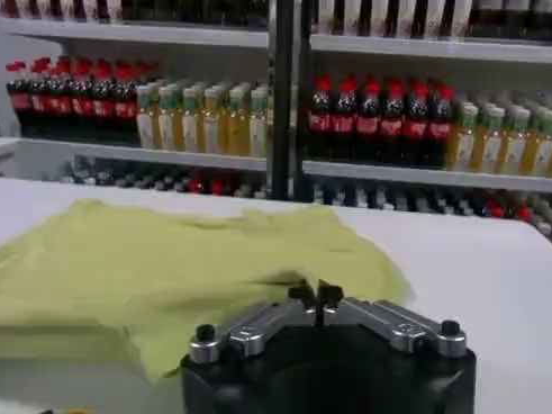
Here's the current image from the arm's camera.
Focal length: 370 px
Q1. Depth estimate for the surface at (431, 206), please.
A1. roughly 123.3 centimetres

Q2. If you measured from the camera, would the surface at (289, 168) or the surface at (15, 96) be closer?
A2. the surface at (289, 168)

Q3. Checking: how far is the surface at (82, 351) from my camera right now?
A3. roughly 32.5 centimetres

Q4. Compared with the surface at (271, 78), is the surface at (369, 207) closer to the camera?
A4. no

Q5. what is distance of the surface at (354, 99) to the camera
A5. roughly 107.5 centimetres

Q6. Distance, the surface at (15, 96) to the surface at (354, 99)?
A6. roughly 106.8 centimetres

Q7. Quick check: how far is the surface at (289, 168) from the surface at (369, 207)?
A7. roughly 33.1 centimetres

